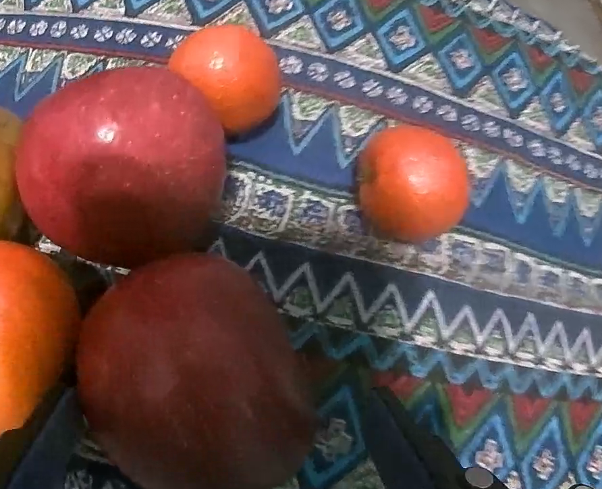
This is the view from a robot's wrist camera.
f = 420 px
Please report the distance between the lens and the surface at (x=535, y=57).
21.6 cm

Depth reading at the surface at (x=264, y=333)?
10.0 cm

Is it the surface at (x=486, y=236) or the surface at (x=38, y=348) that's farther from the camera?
the surface at (x=486, y=236)

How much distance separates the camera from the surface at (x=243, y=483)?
9.1 cm

